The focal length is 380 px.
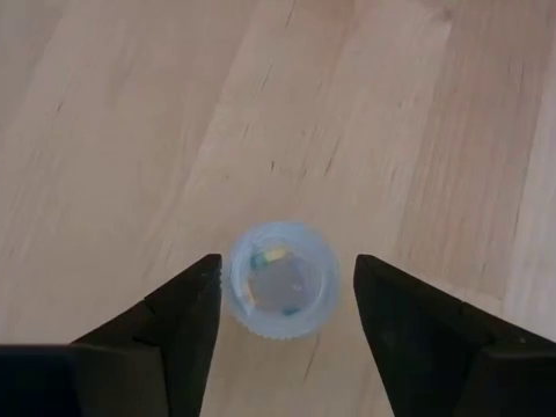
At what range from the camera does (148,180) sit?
16.9 cm

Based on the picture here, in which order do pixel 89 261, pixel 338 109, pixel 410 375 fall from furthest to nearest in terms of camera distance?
pixel 338 109 → pixel 89 261 → pixel 410 375

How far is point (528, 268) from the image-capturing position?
170mm

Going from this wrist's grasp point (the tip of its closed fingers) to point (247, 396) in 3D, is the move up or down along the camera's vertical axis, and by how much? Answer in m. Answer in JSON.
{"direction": "down", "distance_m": 0.062}

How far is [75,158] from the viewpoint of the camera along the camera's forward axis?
6.65 inches

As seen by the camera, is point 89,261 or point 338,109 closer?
point 89,261

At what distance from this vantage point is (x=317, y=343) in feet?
0.54

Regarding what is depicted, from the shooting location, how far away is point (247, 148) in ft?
0.57

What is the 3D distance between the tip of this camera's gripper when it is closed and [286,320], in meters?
0.02

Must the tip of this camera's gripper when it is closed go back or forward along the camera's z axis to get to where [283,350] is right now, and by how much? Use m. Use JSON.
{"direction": "forward", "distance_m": 0.055}

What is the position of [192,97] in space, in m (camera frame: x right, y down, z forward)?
(-0.041, -0.053, 0.179)

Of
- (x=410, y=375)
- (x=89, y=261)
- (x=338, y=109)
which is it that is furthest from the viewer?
(x=338, y=109)

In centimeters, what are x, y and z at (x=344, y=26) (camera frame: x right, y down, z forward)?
(3.3, -9.3, 19.4)

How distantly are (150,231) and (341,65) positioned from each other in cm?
12.2

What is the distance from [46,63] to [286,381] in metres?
0.19

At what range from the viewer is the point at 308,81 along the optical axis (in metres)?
0.18

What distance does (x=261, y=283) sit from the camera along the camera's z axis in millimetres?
118

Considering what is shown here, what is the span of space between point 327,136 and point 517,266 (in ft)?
0.33

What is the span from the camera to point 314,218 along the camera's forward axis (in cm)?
16.8

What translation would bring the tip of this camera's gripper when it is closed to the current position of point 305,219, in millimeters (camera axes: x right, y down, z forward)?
(10, -15, 58)

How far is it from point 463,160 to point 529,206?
3.5 centimetres

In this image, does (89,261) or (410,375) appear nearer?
(410,375)

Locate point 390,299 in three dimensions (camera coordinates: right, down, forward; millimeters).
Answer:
(23, 19, 79)

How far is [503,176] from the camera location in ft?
0.59

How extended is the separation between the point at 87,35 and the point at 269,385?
0.19 meters

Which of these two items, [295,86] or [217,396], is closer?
[217,396]

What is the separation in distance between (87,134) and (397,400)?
0.17 m
